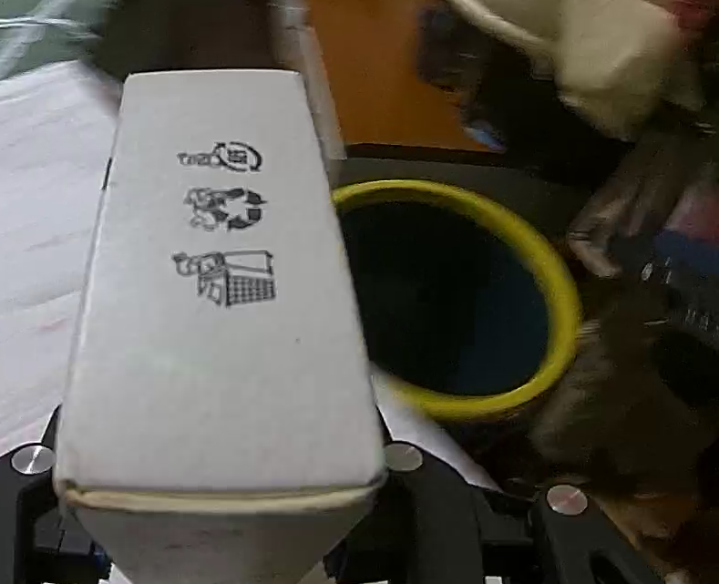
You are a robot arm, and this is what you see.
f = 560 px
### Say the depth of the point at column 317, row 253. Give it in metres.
0.079 metres

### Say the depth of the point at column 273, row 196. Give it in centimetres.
8.4 centimetres

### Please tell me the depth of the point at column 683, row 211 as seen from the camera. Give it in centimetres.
44.3 centimetres

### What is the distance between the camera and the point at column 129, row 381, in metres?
0.063 metres

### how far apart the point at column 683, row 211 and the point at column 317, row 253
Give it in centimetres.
47.7 centimetres

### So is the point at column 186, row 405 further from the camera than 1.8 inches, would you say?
yes

